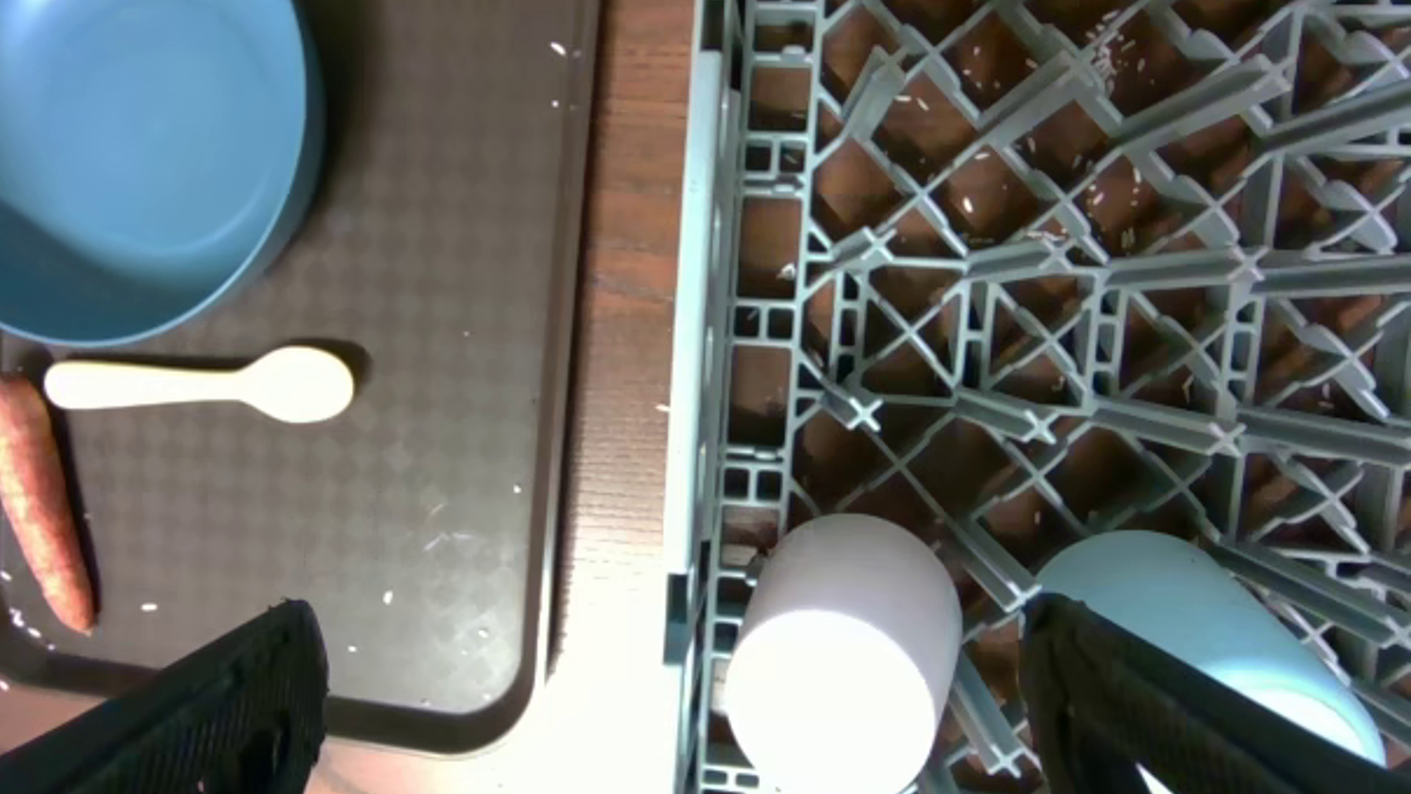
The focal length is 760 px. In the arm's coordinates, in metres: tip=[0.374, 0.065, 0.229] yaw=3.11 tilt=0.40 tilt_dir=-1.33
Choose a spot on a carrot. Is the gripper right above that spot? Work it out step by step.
Carrot: pixel (5, 414)
Spot straight below the gripper: (714, 461)
Offset right in the picture ≈ -0.324 m
Offset up in the picture ≈ 0.009 m
Picture right, in the arm's axes = (cos(yaw), sin(yaw)) = (cos(3.11), sin(3.11)) = (-1.000, 0.032)
Picture up, in the arm's axes = (-sin(yaw), cos(yaw)) = (-0.032, -1.000)
Move = offset right × picture right + offset up × picture up = -0.324 × (-1.000, 0.032) + 0.009 × (-0.032, -1.000) = (0.324, -0.019) m
Target = tip + move = (0.374, 0.065) + (0.324, -0.019) = (0.698, 0.046) m
Distance to move = √(0.324² + (-0.019)²) = 0.325 m
Lined up (within 0.02 m)? 0.325 ≥ 0.02, so no
